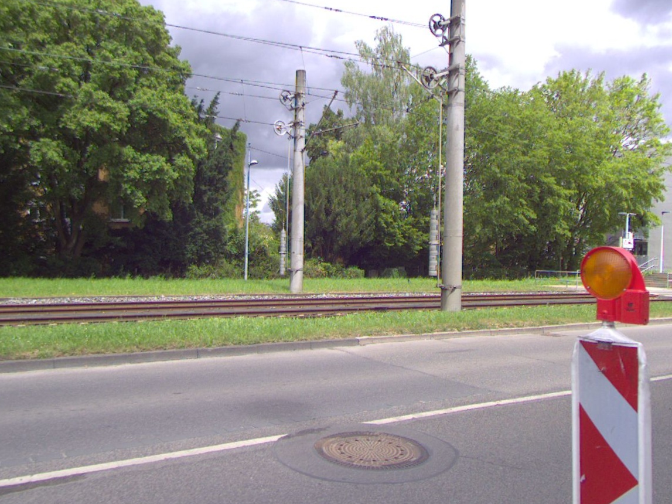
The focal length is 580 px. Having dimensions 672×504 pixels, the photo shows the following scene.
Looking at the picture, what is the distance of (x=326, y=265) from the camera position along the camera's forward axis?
37.8 metres

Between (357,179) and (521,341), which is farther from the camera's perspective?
(357,179)

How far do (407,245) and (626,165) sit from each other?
20.4 m

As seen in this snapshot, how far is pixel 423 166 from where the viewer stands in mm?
39607

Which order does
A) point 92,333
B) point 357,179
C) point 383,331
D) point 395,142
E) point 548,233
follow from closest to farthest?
point 92,333 < point 383,331 < point 357,179 < point 395,142 < point 548,233

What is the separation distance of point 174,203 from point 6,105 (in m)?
10.8

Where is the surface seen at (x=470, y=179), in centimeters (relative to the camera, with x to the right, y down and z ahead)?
(969, -504, 4257)

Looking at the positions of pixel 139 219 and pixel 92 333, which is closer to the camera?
pixel 92 333

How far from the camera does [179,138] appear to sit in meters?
26.8

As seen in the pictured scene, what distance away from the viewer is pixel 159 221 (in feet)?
101

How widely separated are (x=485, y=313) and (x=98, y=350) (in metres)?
8.45

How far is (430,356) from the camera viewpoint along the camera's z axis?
864cm

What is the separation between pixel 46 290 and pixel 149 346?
1079cm

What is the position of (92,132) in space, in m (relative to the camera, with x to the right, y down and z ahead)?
(-10.78, -5.11, 25.00)

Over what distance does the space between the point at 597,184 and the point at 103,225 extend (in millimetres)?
37669

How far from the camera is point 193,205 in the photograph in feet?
104

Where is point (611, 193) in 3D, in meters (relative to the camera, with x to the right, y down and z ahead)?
(21.85, -4.51, 47.27)

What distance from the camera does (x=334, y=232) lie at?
4046 cm

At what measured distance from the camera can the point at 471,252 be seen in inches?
1895

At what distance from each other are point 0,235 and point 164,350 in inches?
933

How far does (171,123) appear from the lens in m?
26.1

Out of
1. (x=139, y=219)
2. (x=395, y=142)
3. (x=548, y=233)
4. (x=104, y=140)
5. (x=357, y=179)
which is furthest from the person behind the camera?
(x=548, y=233)

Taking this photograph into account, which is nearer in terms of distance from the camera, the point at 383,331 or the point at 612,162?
the point at 383,331
